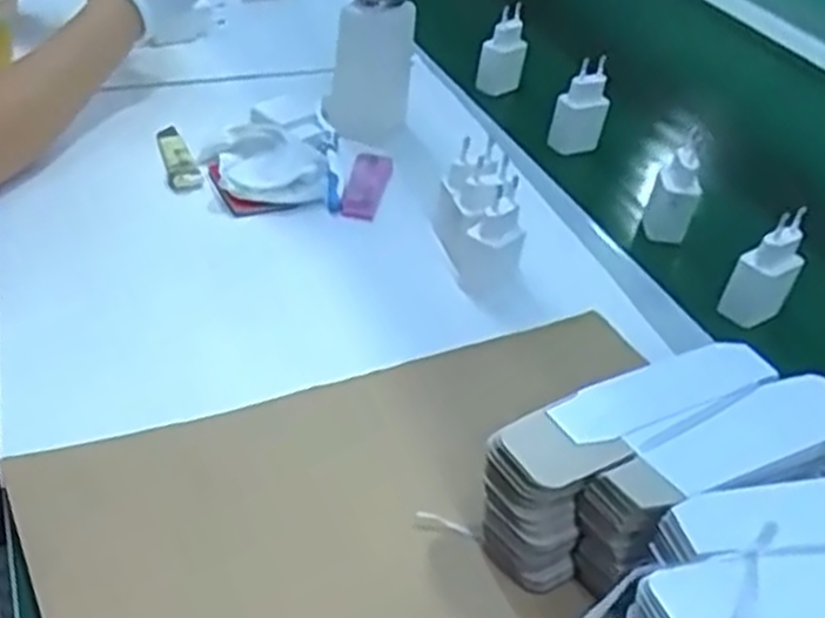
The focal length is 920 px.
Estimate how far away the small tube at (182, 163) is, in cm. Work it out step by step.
Edge pixels: (170, 125), (189, 191)
Actual size ≈ 5.7 cm
Size in pixels = sqrt((189 - 170)^2 + (191 - 125)^2) = 69 px
Distance = focal length * actual size / size in pixels = 920 * 5.7 / 69 = 76.0 cm
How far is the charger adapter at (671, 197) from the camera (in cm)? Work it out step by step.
Edge pixels: (694, 137), (654, 242)
Actual size ≈ 8.5 cm
Size in pixels = sqrt((694 - 654)^2 + (242 - 137)^2) = 112 px
Distance = focal length * actual size / size in pixels = 920 * 8.5 / 112 = 69.8 cm
